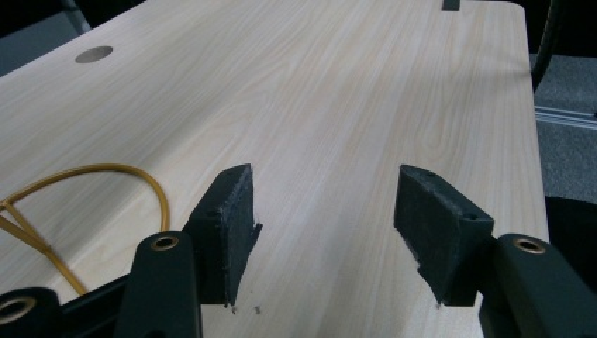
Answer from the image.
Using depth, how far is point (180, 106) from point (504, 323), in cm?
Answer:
~30.5 cm.
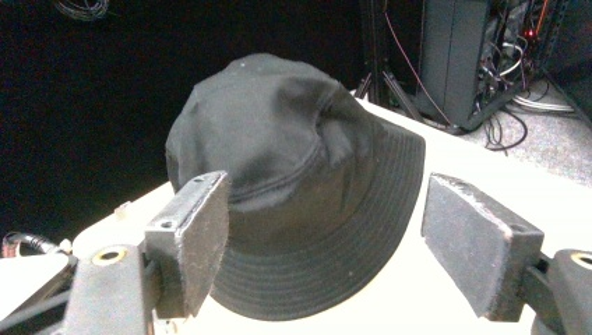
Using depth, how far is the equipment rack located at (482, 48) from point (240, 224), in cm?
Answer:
~131.3 cm.
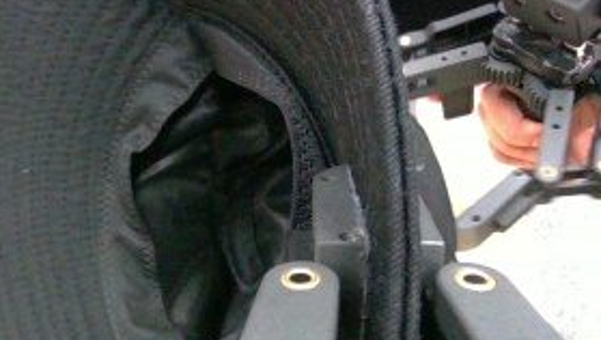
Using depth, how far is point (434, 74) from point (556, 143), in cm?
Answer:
~7.2 cm.
